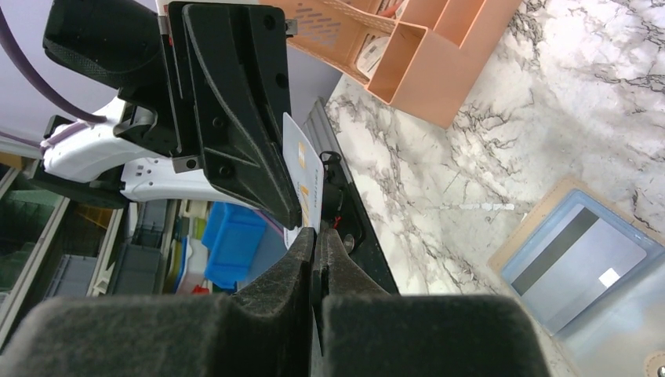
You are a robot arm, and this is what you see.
Q1. Estimate depth: point column 395, row 265.
1: 24.6 cm
2: 43.2 cm
A1. 2

Q2. Under 12 cm from the camera, point column 288, row 286?
1: No
2: Yes
A2. 2

Q3. Which is closer: point column 63, row 183, point column 160, row 250?
1: point column 160, row 250
2: point column 63, row 183
A3. 2

Q4. how far apart point column 288, row 286 and point column 160, row 250
1: 358.8 cm
2: 233.0 cm
3: 151.3 cm
4: 552.5 cm
A4. 2

